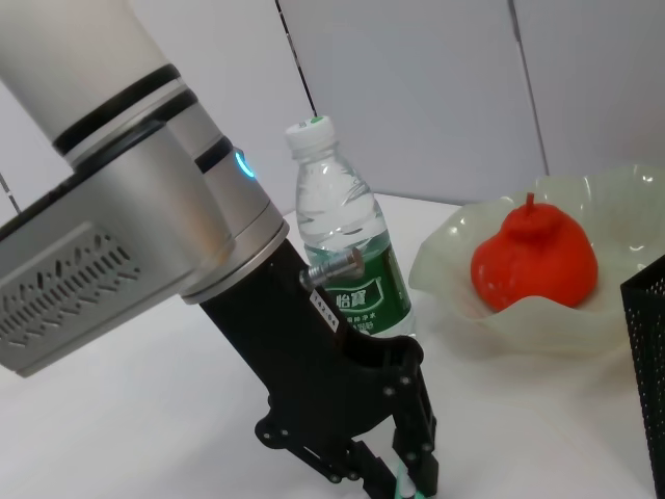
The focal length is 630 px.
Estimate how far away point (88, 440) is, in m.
0.493
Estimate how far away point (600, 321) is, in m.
0.348
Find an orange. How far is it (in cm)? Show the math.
Pixel: (532, 261)
Endpoints: (498, 232), (575, 306)
Apparent size = sqrt((575 - 498)^2 + (306 - 232)^2) = 107 px
Actual size: about 7.2 cm
Distance = focal length * actual size / apparent size = 630 * 7.2 / 107 = 42.4 cm
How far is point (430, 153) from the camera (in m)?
0.720
